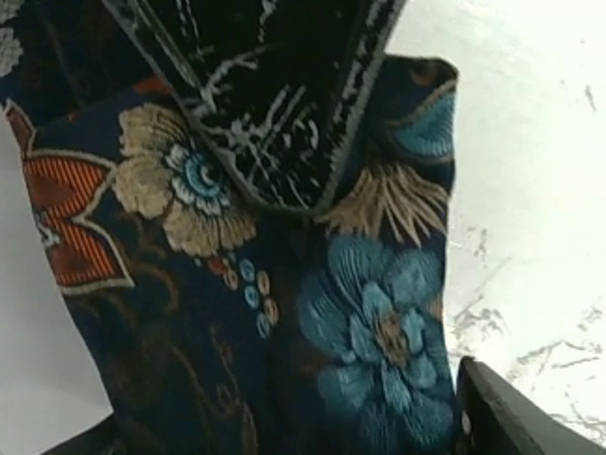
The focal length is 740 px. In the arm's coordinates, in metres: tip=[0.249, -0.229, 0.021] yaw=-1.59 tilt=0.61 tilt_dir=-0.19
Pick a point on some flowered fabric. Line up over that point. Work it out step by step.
Flowered fabric: pixel (270, 351)
Where the gripper would land: (328, 380)
Error right in the picture ≈ -0.012 m
Error up in the picture ≈ 0.020 m
Picture right, in the arm's axes = (cos(yaw), sin(yaw)) = (cos(-1.59), sin(-1.59)) = (-0.019, -1.000)
Picture up, in the arm's axes = (-sin(yaw), cos(yaw)) = (1.000, -0.019)
Move = error right × picture right + error up × picture up = -0.012 × (-0.019, -1.000) + 0.020 × (1.000, -0.019) = (0.020, 0.012) m
Goal = tip + move = (0.249, -0.229) + (0.020, 0.012) = (0.269, -0.217) m
Distance to move = √(0.020² + 0.012²) = 0.023 m
Already lined up (within 0.02 m)? 0.023 ≥ 0.02, so no
